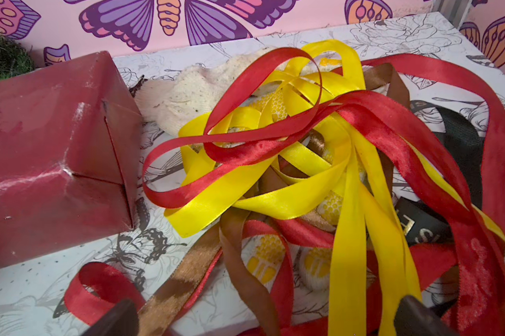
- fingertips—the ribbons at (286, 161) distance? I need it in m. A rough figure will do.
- approximately 0.14 m
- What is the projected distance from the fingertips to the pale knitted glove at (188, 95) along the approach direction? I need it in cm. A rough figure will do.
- approximately 23 cm
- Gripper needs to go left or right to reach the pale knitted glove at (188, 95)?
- left
